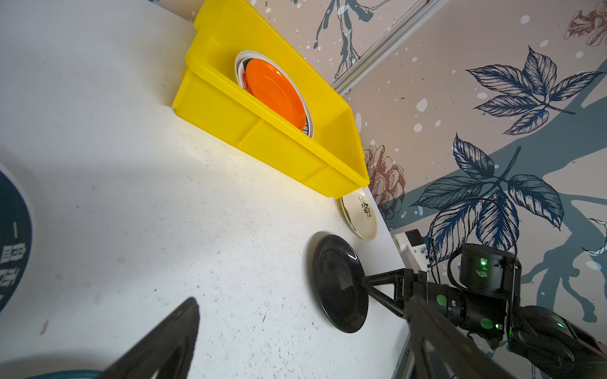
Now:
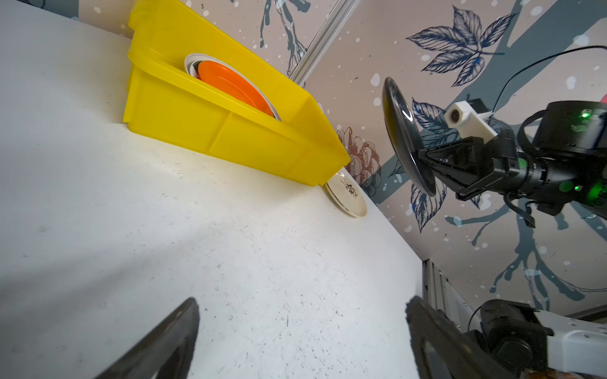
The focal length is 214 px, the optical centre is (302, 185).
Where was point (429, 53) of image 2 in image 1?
[487, 92]
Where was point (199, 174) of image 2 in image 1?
[223, 165]
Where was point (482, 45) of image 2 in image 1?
[551, 97]
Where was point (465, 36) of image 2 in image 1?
[534, 83]
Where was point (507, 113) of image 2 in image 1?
[558, 180]
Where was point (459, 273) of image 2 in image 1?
hidden
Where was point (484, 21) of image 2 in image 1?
[561, 73]
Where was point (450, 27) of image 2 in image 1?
[518, 70]
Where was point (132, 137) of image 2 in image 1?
[176, 121]
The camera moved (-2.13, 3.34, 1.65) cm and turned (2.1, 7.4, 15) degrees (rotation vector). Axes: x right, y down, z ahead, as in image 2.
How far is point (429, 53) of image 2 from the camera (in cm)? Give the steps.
In image 1: (487, 92)
Lens distortion: small, but non-square pixels can throw off triangulation
Depth ≈ 57.8 cm
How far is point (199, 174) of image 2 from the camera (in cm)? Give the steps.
In image 1: (223, 165)
Lens distortion: small
Corrected for the turn = (223, 165) rotated by (-2.1, -7.4, -15) degrees = (189, 198)
Disparity in y = 198 − 174 = 24 px
Pixels from centre = 198 − 185 = 13 px
Depth = (focal length × move down − pixels from centre × move ahead) / disparity = (214 × 3.34 − 13 × 1.65) / 24 = (714.76 − 21.45) / 24 = 693.31 / 24 = 28.9 cm
